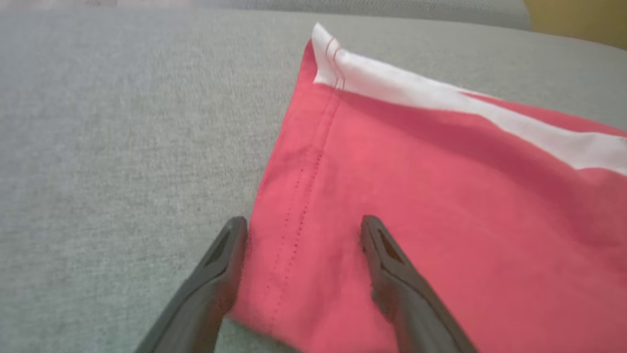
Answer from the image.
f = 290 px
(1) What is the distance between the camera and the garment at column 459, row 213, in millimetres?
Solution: 122 millimetres.
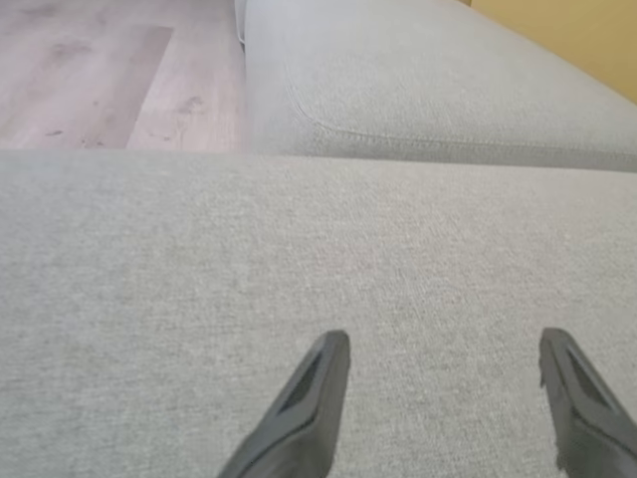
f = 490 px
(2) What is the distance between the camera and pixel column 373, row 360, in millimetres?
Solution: 170 millimetres.
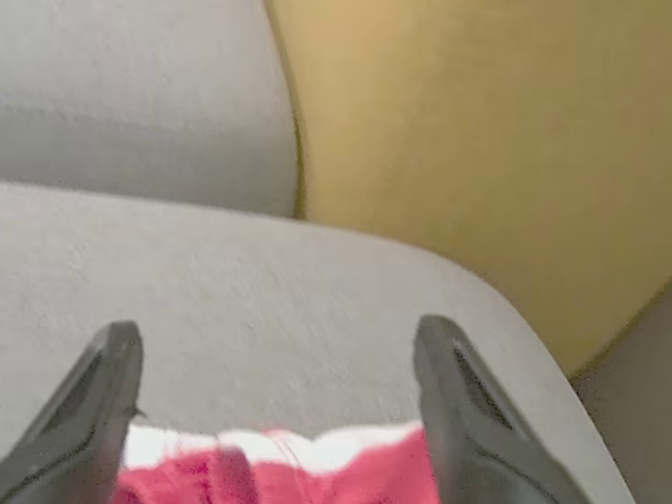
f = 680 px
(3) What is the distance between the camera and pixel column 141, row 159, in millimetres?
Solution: 449 millimetres.
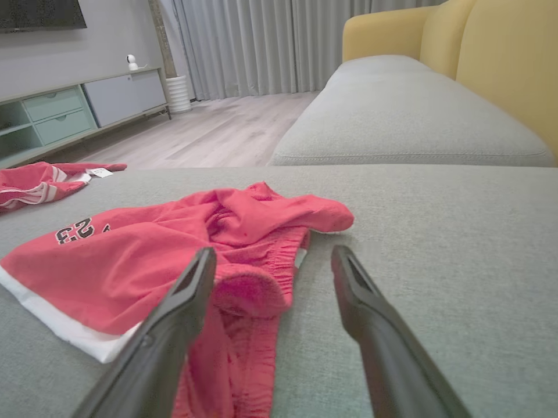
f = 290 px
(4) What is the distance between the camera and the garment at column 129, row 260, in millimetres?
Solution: 199 millimetres.
